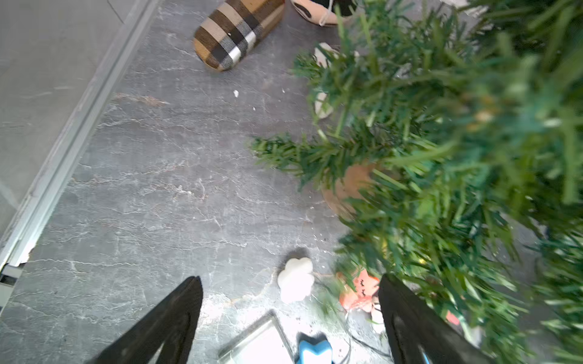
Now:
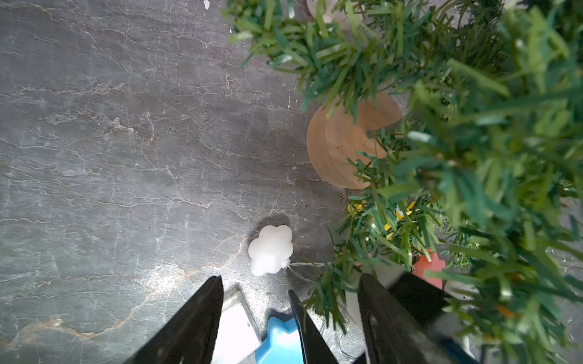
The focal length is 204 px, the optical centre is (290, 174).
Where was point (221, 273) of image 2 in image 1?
[258, 300]
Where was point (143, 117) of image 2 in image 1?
[197, 182]
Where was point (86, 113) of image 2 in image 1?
[161, 185]
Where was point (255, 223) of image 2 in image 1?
[282, 257]
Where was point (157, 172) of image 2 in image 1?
[208, 222]
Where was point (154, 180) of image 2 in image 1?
[206, 228]
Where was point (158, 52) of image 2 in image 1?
[205, 134]
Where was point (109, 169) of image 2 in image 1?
[176, 223]
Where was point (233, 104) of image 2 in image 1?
[259, 163]
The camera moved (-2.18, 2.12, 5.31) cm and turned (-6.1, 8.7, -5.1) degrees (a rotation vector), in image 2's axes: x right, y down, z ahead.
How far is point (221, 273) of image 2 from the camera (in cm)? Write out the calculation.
Match in image 1: (258, 300)
Lens distortion: small, but non-square pixels can throw off triangulation
Depth ~ 21.1 cm
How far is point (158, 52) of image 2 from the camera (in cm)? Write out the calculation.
Match in image 1: (205, 134)
Lens distortion: small, but non-square pixels can throw off triangulation
Depth ~ 20.4 cm
